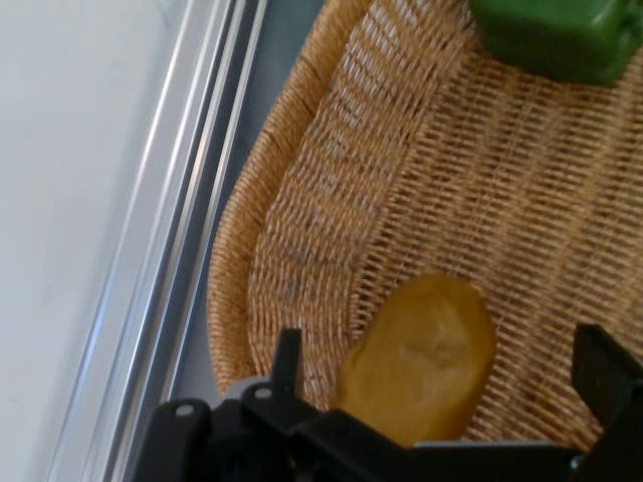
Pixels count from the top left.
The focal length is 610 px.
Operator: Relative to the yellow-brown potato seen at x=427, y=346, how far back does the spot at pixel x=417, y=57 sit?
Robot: about 8.9 cm
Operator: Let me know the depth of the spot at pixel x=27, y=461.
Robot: about 42.1 cm
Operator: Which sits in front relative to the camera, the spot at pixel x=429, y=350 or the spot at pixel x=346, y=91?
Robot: the spot at pixel x=429, y=350
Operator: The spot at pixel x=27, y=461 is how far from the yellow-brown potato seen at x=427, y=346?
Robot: about 31.5 cm
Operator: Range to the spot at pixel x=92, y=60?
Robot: about 49.4 cm
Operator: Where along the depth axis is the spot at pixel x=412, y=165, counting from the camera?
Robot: about 33.7 cm
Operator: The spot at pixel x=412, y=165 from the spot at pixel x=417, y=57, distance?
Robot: about 6.2 cm
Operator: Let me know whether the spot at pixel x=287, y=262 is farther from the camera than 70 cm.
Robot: nope
